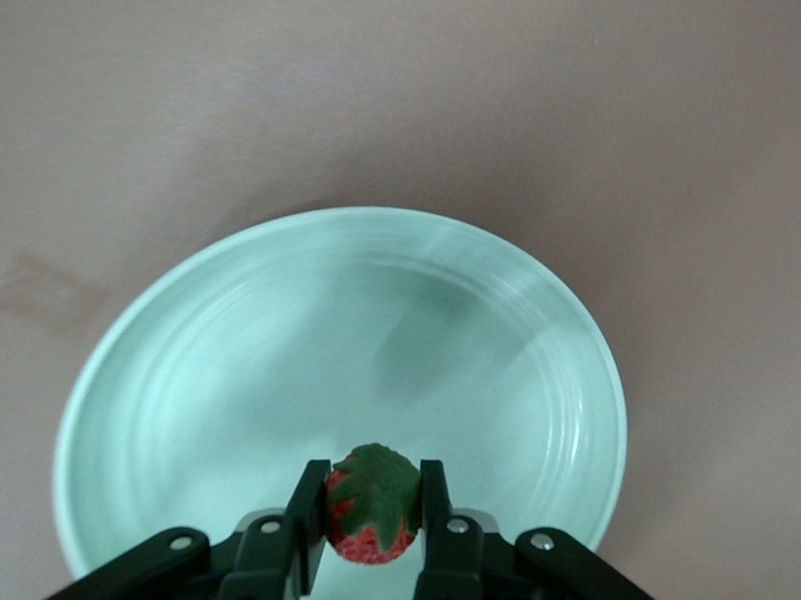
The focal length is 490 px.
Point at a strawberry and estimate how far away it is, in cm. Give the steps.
Pixel: (369, 513)
Opposite edges: (373, 444), (373, 564)
Size in the image = 564 - 444 = 120 px
True size ≈ 3.3 cm
Distance = focal length * true size / size in the image = 490 * 3.3 / 120 = 13.5 cm
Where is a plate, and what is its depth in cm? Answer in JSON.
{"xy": [188, 374], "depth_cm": 16.8}
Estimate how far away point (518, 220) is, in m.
0.182
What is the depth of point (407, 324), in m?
0.180
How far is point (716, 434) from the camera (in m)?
0.224
